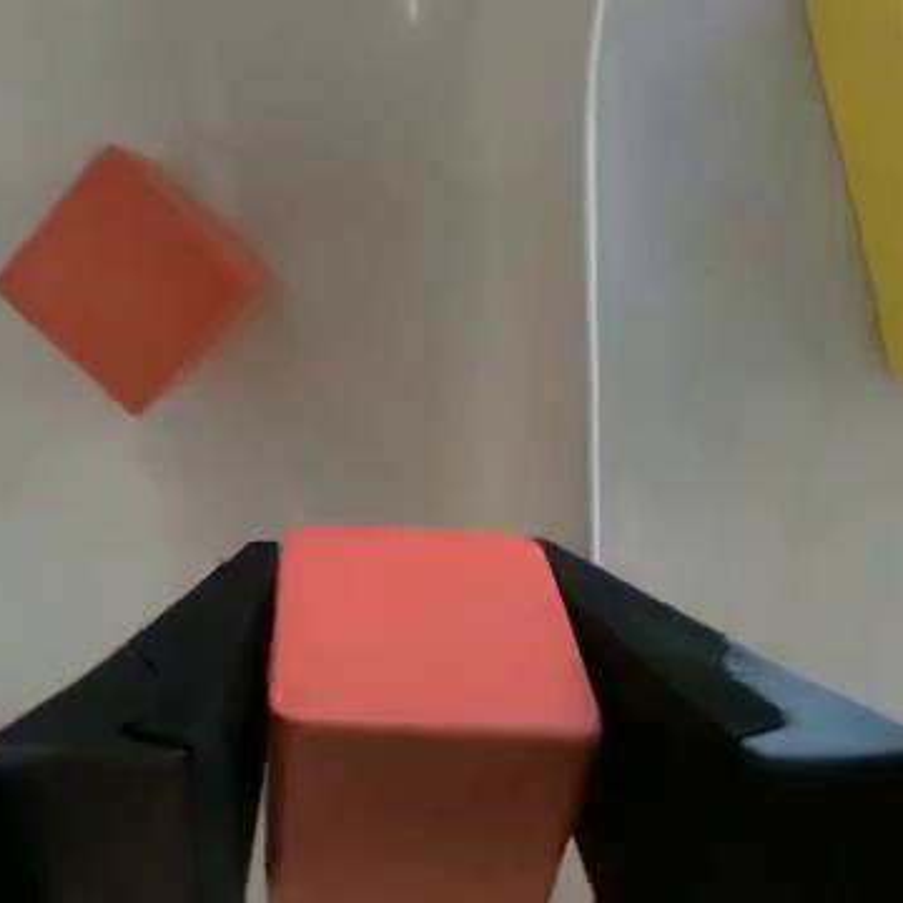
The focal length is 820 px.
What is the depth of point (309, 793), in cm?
7.4
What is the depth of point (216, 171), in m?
0.146
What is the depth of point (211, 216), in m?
0.146
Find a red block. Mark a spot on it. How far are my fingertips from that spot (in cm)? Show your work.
Where the fingertips would meet: pixel (417, 582), depth ≈ 10.9 cm
Red block: pixel (425, 655), depth ≈ 7.7 cm
Forward = object depth - fingertip depth = 7.7 - 10.9 = -3.2 cm
Right of the fingertips ≈ -0.2 cm
Down from the fingertips ≈ 0.2 cm
Straight-line distance = √(forward² + right² + down²) = √((-3.2)² + (-0.2)² + 0.2²) = 3.2 cm
